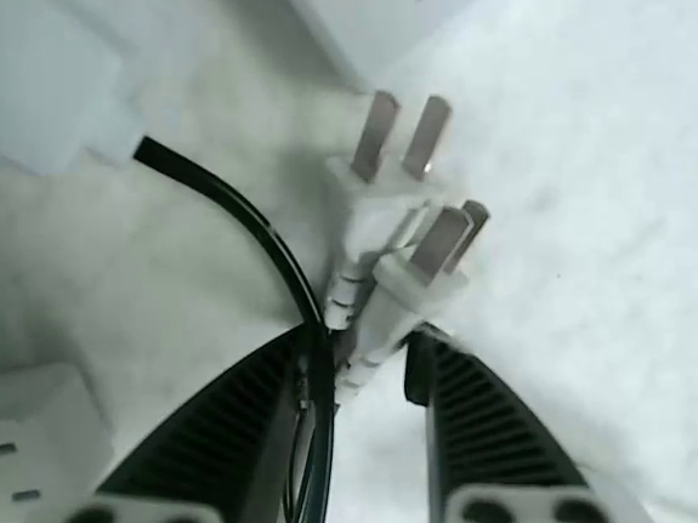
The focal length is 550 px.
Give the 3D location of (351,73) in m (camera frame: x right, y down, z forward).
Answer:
(0.000, -0.030, 0.089)

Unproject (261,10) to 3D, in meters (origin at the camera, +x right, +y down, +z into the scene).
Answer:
(-0.016, -0.046, 0.102)

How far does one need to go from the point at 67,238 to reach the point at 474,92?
0.288ft

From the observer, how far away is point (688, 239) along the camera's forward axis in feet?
0.38

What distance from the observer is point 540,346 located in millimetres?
124

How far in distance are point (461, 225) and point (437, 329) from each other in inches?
1.41

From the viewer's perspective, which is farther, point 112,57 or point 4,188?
point 4,188

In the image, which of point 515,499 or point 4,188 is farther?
point 4,188

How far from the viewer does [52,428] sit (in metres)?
0.12

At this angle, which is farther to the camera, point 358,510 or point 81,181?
point 358,510

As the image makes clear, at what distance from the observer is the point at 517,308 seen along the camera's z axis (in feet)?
0.40

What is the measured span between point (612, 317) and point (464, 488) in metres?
0.06

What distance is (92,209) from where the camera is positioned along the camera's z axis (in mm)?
114

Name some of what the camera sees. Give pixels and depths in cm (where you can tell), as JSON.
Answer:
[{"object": "white table", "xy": [599, 222], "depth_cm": 11.5}, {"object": "thin black cord", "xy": [236, 206]}]

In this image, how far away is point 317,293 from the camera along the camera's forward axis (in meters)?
0.12

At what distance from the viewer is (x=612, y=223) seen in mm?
115

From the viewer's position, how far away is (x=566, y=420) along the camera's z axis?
0.13 meters

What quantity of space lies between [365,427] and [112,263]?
0.223 feet
